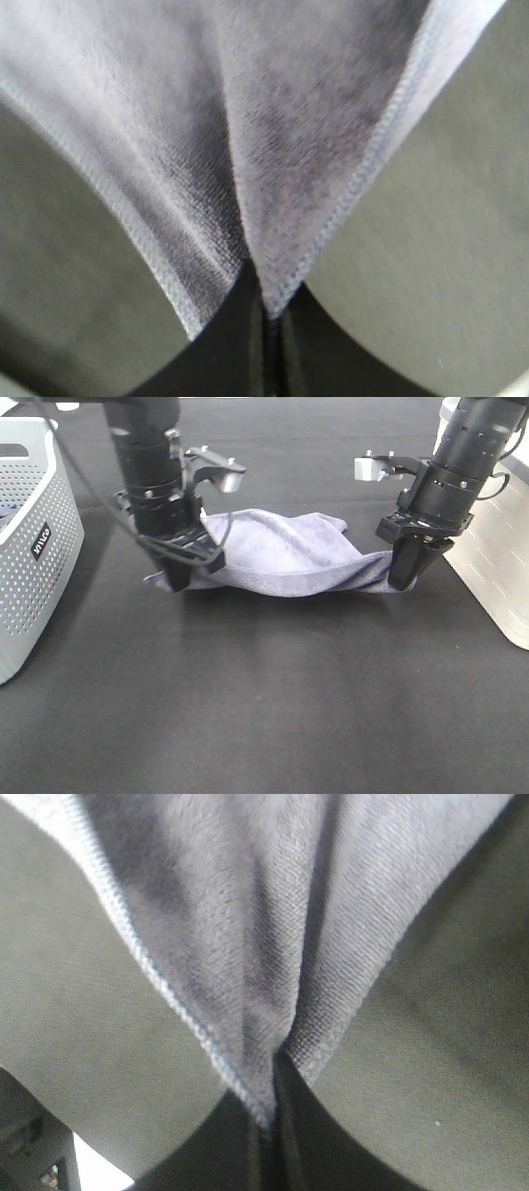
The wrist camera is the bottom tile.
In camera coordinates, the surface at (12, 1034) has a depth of 11.3 inches.
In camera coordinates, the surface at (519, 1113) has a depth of 8.0 inches.
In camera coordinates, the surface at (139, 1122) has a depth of 11.0 inches.
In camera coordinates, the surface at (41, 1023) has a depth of 10.9 inches.
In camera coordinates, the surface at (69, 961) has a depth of 9.9 inches.
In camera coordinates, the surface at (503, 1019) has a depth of 7.5 inches.
